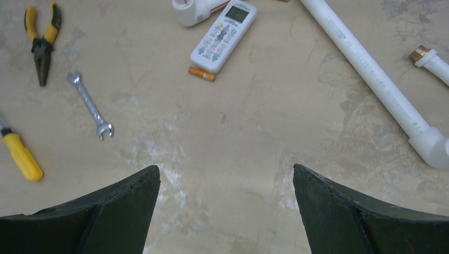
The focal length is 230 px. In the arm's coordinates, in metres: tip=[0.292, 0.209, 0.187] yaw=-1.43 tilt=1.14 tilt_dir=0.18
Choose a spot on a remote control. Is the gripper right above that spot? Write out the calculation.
Remote control: at (210, 53)
Spot straight below the gripper: (238, 189)
Offset right in the image ≈ -0.037 m
Offset up in the image ≈ 0.197 m
Image right, in the arm's axes = (cos(yaw), sin(yaw)) = (cos(-1.43), sin(-1.43)) = (0.140, -0.990)
Image up, in the arm's axes = (-sin(yaw), cos(yaw)) = (0.990, 0.140)
Move = offset right × image right + offset up × image up = -0.037 × (0.140, -0.990) + 0.197 × (0.990, 0.140) = (0.190, 0.064) m
Target = tip + move = (0.292, 0.209) + (0.190, 0.064) = (0.482, 0.273) m
Length of the move = √(0.190² + 0.064²) = 0.200 m
Lined up (within 0.02 m)? 0.200 ≥ 0.02, so no
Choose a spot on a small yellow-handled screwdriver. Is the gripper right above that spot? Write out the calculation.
Small yellow-handled screwdriver: at (24, 159)
Spot straight below the gripper: (238, 189)
Offset right in the image ≈ -0.302 m
Offset up in the image ≈ 0.043 m
Image right, in the arm's axes = (cos(yaw), sin(yaw)) = (cos(-1.43), sin(-1.43)) = (0.140, -0.990)
Image up, in the arm's axes = (-sin(yaw), cos(yaw)) = (0.990, 0.140)
Move = offset right × image right + offset up × image up = -0.302 × (0.140, -0.990) + 0.043 × (0.990, 0.140) = (0.000, 0.305) m
Target = tip + move = (0.292, 0.209) + (0.000, 0.305) = (0.292, 0.514) m
Length of the move = √(0.000² + 0.305²) = 0.305 m
Lined up (within 0.02 m)? 0.305 ≥ 0.02, so no
